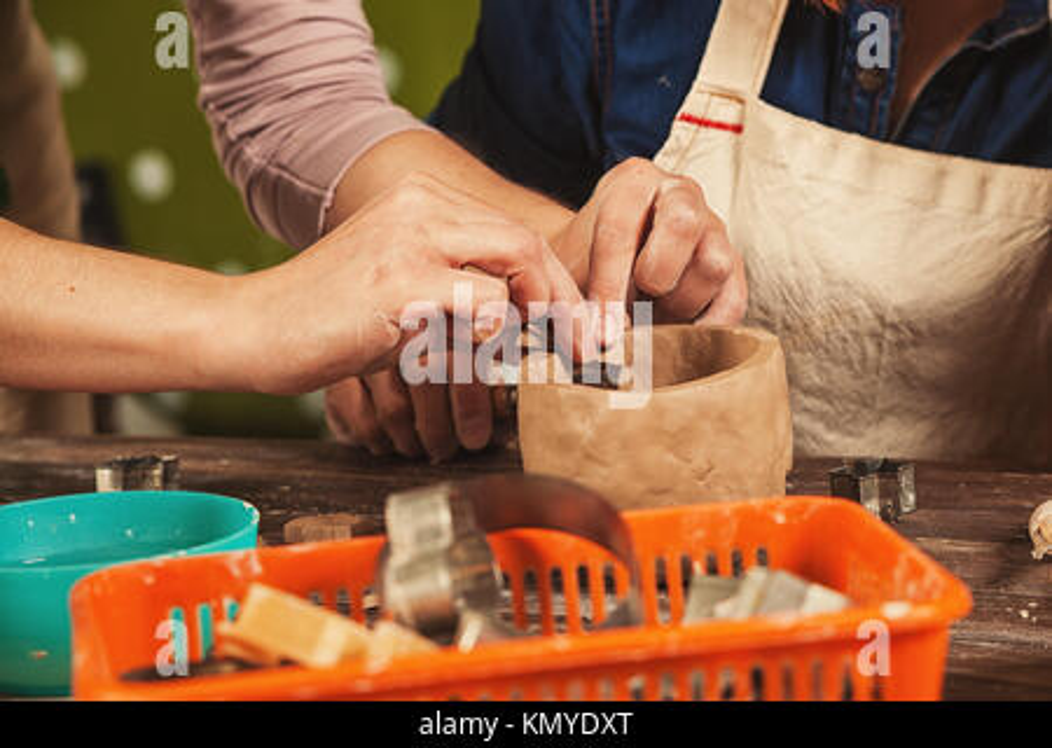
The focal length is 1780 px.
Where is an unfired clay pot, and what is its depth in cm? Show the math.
Pixel: (674, 426)
Opposite edges: (522, 449), (789, 405)
Size in the image = √((789 − 522)² + (449 − 405)²) = 271 px
Actual size ≈ 9.8 cm
Depth = focal length × actual size ÷ size in the image = 1780 × 9.8 ÷ 271 = 64.4 cm
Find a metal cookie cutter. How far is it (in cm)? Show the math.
Pixel: (464, 559)
Opposite edges: (379, 573), (623, 522)
Size in the image = √((623 − 379)² + (573 − 522)²) = 249 px
Actual size ≈ 7.4 cm
Depth = focal length × actual size ÷ size in the image = 1780 × 7.4 ÷ 249 = 52.9 cm
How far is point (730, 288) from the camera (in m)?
0.843
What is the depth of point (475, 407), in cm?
83.6
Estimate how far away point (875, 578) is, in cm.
53.9
